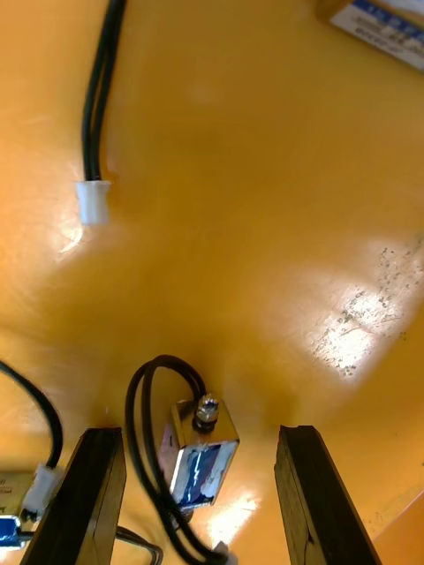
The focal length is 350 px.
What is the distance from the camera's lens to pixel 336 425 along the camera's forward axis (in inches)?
4.19

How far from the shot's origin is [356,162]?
0.241ft

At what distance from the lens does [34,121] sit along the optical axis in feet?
0.217

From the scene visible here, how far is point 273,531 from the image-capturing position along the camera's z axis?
0.129m

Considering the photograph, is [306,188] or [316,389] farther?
[316,389]

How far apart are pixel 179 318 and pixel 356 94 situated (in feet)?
0.203

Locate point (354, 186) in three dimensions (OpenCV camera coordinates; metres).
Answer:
(0.033, -0.019, 0.076)

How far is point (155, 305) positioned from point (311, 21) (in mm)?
66

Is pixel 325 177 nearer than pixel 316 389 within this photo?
Yes

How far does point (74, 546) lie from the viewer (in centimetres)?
6.6

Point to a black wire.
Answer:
[132,425]

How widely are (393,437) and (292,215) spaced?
3.32 inches

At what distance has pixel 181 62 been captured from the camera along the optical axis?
64 mm

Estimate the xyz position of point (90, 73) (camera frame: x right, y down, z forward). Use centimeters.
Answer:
(-2.1, -3.7, 6.3)

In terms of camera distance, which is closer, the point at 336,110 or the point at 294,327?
the point at 336,110

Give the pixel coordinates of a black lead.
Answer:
(93, 107)

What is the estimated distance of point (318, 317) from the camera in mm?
89

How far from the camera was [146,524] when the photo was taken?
0.122 metres

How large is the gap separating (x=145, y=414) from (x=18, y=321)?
0.041m
